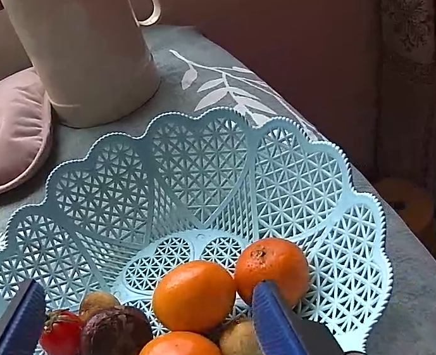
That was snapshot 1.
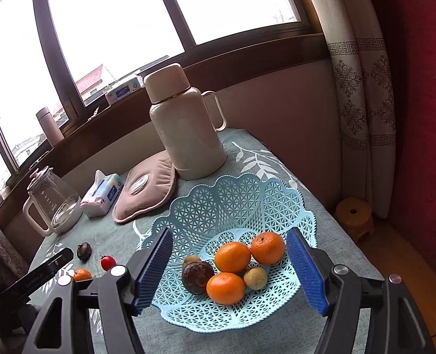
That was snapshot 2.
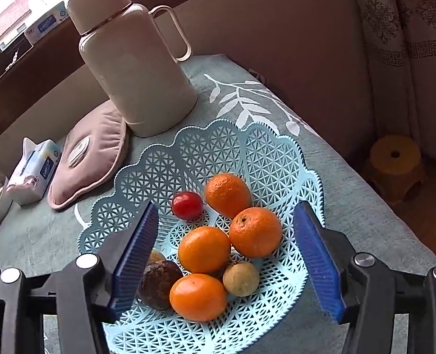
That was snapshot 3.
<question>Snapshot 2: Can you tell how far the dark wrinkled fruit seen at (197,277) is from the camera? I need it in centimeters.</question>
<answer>20.7cm</answer>
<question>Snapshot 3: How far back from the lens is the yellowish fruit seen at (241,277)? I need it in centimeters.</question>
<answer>18.6cm</answer>
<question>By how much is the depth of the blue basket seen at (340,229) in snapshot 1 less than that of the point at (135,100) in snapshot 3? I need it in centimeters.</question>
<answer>17.9cm</answer>
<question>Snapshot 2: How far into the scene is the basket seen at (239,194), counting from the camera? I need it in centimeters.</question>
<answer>29.4cm</answer>
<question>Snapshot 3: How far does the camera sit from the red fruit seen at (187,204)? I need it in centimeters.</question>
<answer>25.6cm</answer>
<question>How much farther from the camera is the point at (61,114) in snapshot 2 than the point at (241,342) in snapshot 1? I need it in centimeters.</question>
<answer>47.8cm</answer>
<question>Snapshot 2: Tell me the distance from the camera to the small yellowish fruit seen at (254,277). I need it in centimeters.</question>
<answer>18.9cm</answer>
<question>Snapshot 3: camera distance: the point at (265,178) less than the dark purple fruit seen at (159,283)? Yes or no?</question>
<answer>No</answer>
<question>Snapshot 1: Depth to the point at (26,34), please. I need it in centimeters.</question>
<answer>32.6cm</answer>
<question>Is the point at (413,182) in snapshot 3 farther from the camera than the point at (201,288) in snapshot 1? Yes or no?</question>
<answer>Yes</answer>
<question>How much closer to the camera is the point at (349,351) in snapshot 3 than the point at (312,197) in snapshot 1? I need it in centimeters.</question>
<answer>17.2cm</answer>
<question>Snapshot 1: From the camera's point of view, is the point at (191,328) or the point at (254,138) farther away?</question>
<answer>The point at (254,138)</answer>
